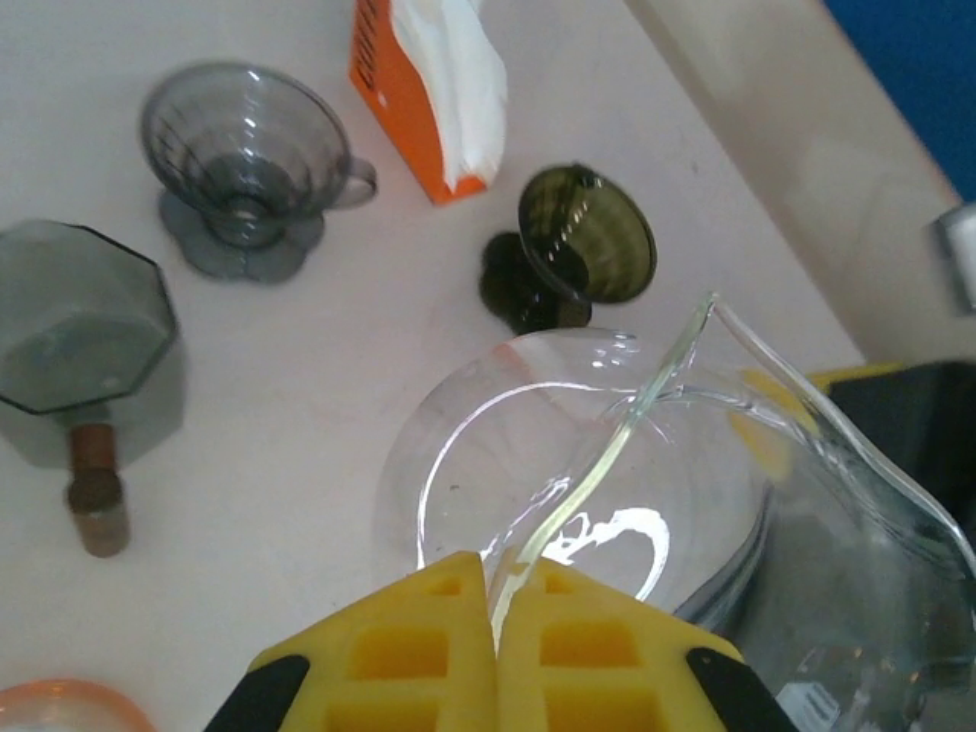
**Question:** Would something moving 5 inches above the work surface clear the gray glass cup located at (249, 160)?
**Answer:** yes

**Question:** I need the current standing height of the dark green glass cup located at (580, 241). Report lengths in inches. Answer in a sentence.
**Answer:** The dark green glass cup located at (580, 241) stands 3.1 inches high.

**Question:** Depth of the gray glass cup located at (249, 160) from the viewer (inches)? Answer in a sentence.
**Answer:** In camera coordinates, the gray glass cup located at (249, 160) has a depth of 14.0 inches.

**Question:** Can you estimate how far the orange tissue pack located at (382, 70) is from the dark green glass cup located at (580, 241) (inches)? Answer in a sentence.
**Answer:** The actual distance between the dark green glass cup located at (580, 241) and the orange tissue pack located at (382, 70) is close to 7.2 inches.

